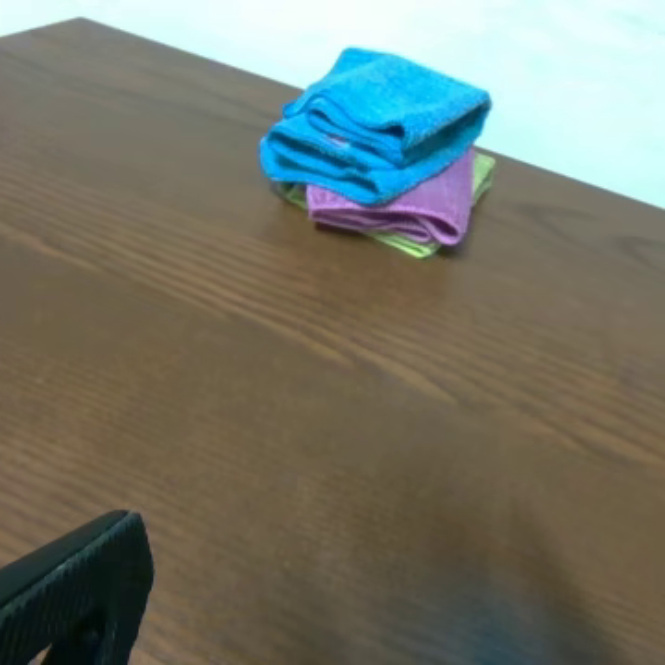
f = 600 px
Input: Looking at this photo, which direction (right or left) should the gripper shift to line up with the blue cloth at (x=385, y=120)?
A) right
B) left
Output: B) left
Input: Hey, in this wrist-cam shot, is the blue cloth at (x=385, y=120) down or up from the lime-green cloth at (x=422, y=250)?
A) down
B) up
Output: B) up
